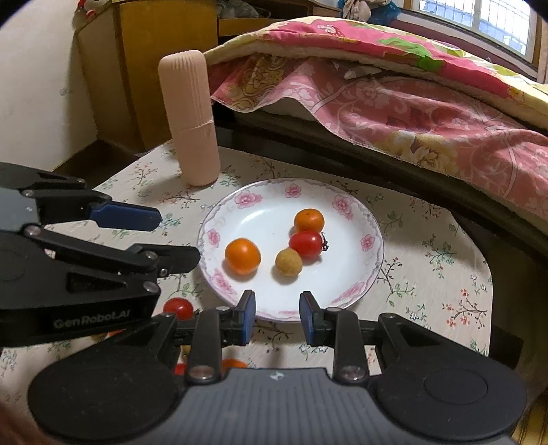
Who's farther from the camera here, the spot at [158, 335] or the spot at [75, 106]?
The spot at [75, 106]

Who's farther from the camera here, the spot at [400, 101] or the spot at [269, 163]?
The spot at [269, 163]

Who's farther from the camera here, the spot at [231, 182] or the spot at [422, 271]?
The spot at [231, 182]

I want to know how far the spot at [305, 268] is from the camera.
0.252 m

How long would a straight line from the spot at [75, 106] to the spot at [269, 163] be?
0.989 m

How much is the distance from the spot at [305, 268] to the spot at [422, 271]?
0.132 m

